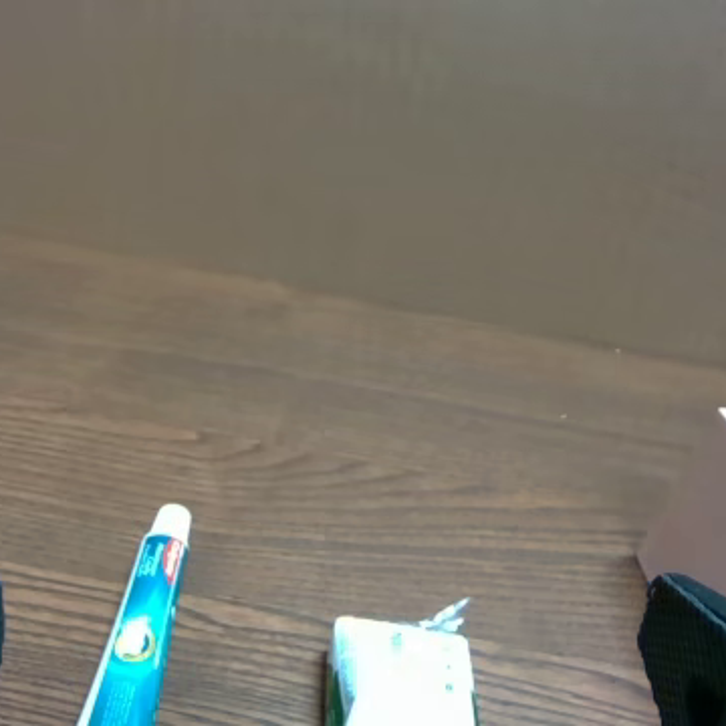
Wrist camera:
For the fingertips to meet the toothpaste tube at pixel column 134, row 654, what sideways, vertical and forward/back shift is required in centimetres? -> left 7.3 centimetres, down 13.6 centimetres and forward 10.4 centimetres
